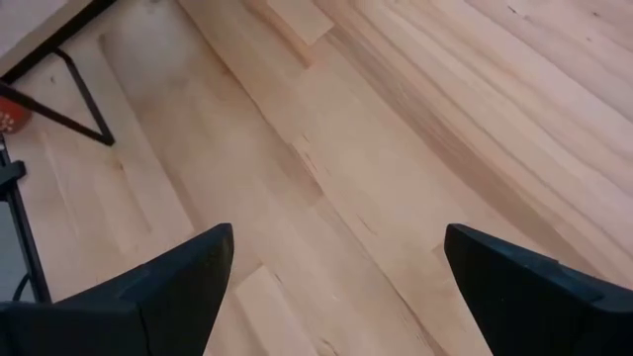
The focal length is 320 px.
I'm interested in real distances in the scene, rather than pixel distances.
What's the spatial distance between the point at (479,74) and the point at (374,81)?
=> The segment joining the point at (479,74) and the point at (374,81) has a length of 4.2 in.
I want to know how far the point at (177,272) is from the point at (504,185).
=> The point at (177,272) and the point at (504,185) are 12.0 in apart.
Could you check which is nearer to the camera, the point at (206,235) or the point at (527,157)?
=> Of the two, the point at (206,235) and the point at (527,157), the one nearest the camera is the point at (206,235).
How far away from the viewer does the point at (177,272) sit?
=> The camera depth at the point at (177,272) is 2.8 in.
Check: the point at (479,74) nearer than 8 in to camera? Yes or no?
=> no
So how far away from us is the point at (374,81) in this picture?
=> Along the camera's viewing axis, the point at (374,81) is 14.0 in out.
Estimate the camera's range to the point at (375,326).
=> Measured from the camera, the point at (375,326) is 11.2 in away.
